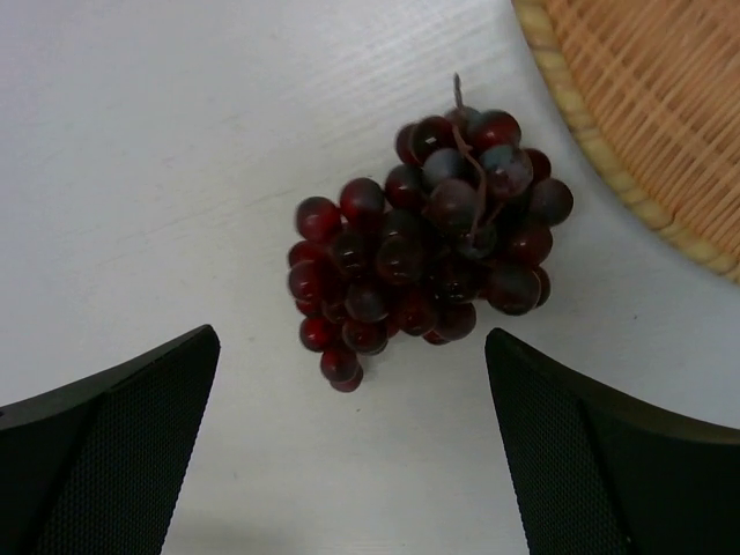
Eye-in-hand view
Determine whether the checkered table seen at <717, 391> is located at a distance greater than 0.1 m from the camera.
Checkered table not found.
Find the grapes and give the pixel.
<428, 232>
